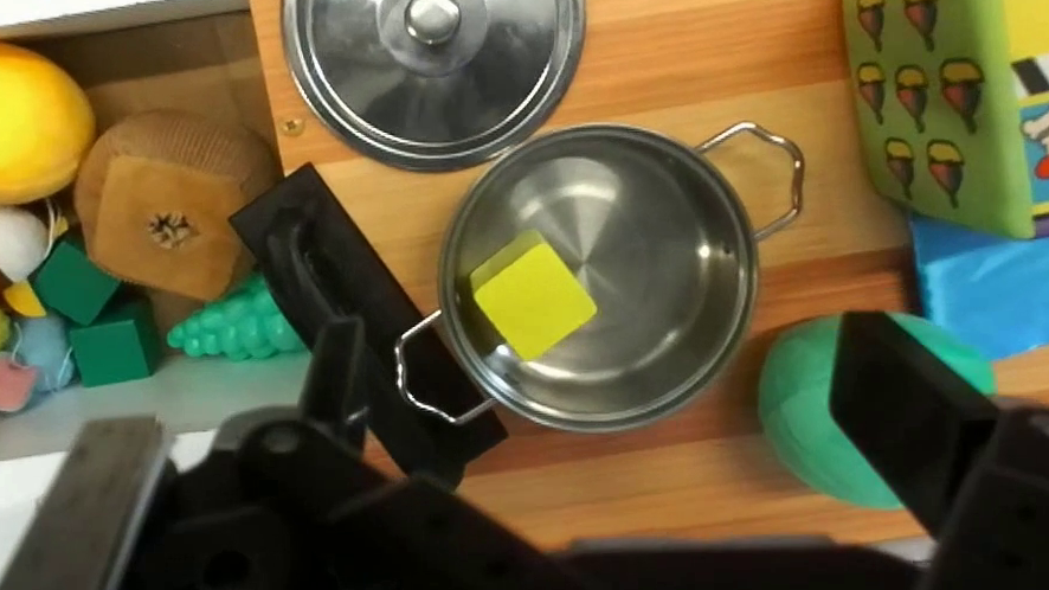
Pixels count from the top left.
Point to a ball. (800, 414)
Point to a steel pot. (644, 279)
